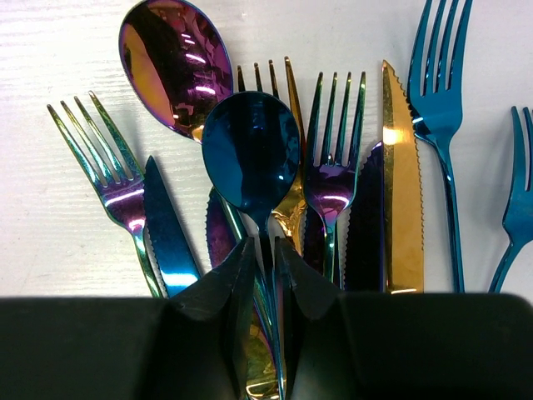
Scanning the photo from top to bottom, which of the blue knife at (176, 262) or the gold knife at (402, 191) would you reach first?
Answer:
the gold knife
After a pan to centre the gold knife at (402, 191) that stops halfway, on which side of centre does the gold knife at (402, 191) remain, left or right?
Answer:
right
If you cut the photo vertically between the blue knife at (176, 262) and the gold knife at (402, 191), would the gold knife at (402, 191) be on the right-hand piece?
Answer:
yes
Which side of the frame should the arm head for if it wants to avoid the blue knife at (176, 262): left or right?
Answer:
right
